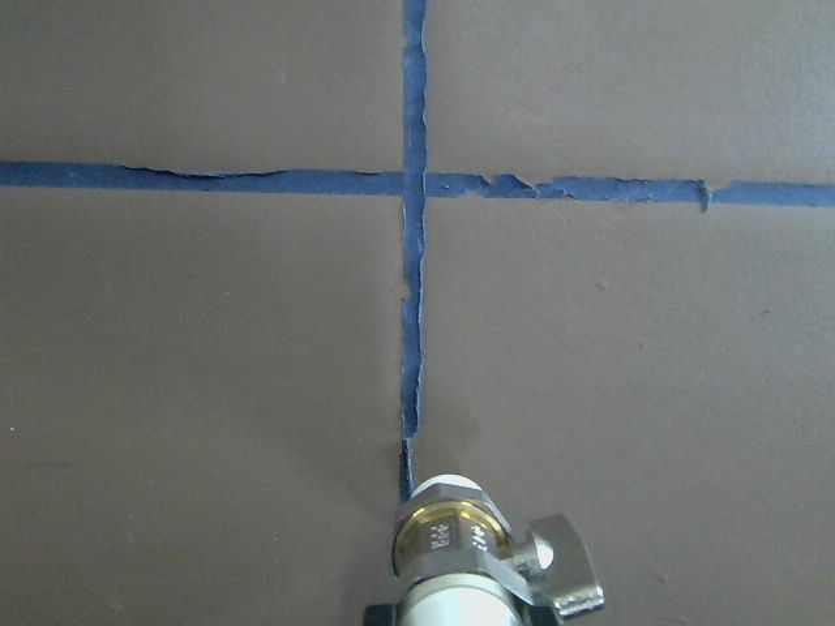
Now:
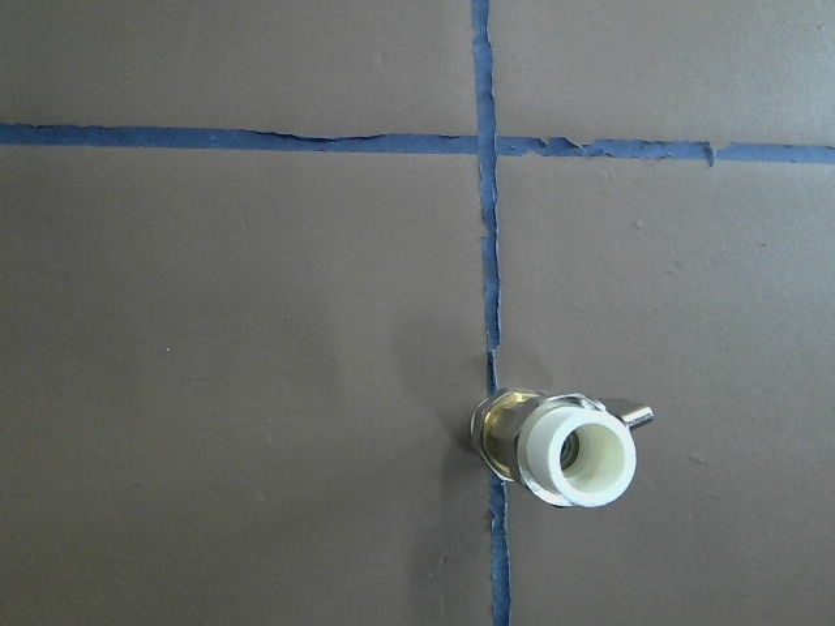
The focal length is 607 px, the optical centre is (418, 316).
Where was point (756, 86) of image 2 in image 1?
[770, 108]
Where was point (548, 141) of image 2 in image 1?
[492, 179]
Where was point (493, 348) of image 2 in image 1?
[409, 436]
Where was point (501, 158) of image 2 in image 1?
[431, 200]
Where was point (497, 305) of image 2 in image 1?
[417, 383]
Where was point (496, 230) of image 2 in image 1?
[420, 290]
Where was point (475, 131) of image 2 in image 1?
[400, 166]
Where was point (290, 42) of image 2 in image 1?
[171, 54]
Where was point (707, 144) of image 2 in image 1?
[701, 182]
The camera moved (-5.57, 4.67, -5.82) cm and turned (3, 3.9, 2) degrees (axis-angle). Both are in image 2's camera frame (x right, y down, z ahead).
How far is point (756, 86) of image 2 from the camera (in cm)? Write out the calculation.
Match in image 1: (770, 108)
Lens distortion: small
Corrected for the turn = (770, 108) rotated by (-3, -3.9, -2) degrees = (705, 139)
Shift in y = 139 − 86 = 53 px
Pixels from centre = 139 − 316 = -177 px
Depth = (focal length × move down − pixels from centre × move ahead) / shift = (607 × 4.67 − (-177) × (-5.82)) / 53 = (2834.69 − 1030.14) / 53 = 1804.55 / 53 = 34.0 cm
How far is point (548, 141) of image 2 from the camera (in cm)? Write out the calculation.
Match in image 1: (492, 179)
Lens distortion: small
Corrected for the turn = (492, 179) rotated by (-3, -3.9, -2) degrees = (446, 211)
Shift in x = 446 − 548 = -102 px
Pixels from centre = 446 − 418 = 28 px
Depth = (focal length × move right − pixels from centre × move ahead) / shift = (607 × (-5.57) − 28 × (-5.82)) / (-102) = (-3380.99 − (-162.96)) / (-102) = -3218.03 / (-102) = 31.5 cm
